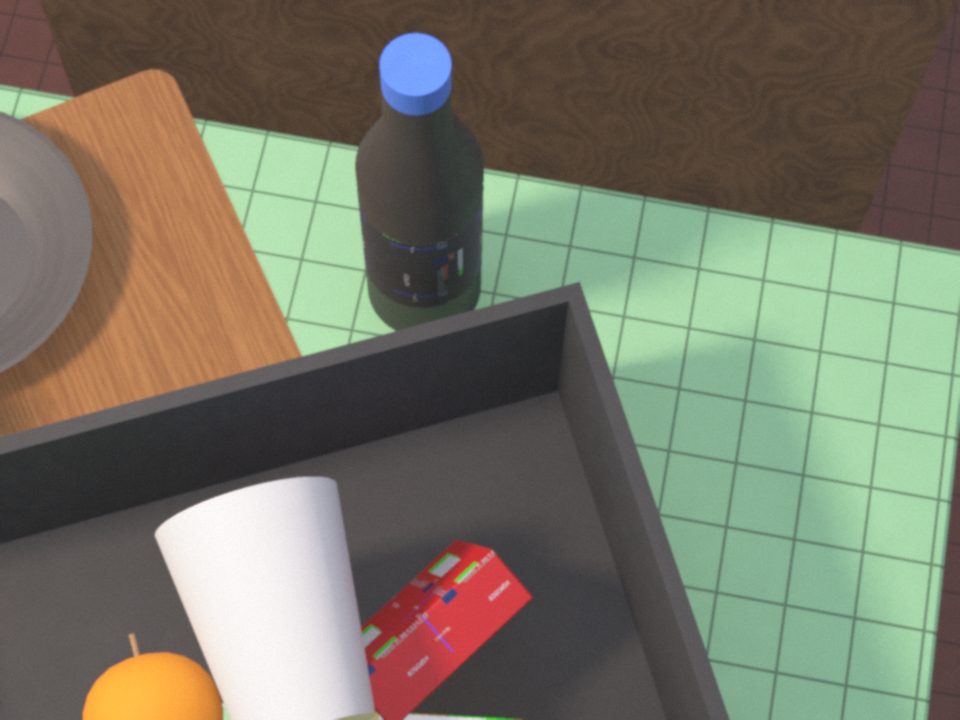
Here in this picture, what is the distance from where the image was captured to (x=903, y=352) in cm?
106.7

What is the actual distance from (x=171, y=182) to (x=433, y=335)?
232 millimetres

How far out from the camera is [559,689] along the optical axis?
99.7 cm

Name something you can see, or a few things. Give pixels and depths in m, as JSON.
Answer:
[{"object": "box", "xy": [437, 625], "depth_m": 0.927}]

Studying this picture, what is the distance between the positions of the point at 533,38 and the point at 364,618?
0.68 m

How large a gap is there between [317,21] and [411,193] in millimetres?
713

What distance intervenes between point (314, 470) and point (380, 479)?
34mm

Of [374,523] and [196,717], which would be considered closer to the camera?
[196,717]

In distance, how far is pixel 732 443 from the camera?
1.05m

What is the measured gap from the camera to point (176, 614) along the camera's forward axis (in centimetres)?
100.9

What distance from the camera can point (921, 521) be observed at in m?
1.03

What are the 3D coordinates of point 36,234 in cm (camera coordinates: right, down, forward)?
(-23.4, -6.6, 108.0)

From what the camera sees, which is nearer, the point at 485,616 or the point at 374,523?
the point at 485,616

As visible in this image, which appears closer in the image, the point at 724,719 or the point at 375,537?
the point at 724,719

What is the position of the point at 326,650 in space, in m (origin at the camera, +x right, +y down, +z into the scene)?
(-0.065, 0.123, 0.871)

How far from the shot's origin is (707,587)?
3.346 feet

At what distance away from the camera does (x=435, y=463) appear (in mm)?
1039

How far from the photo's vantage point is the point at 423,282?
1.00 m
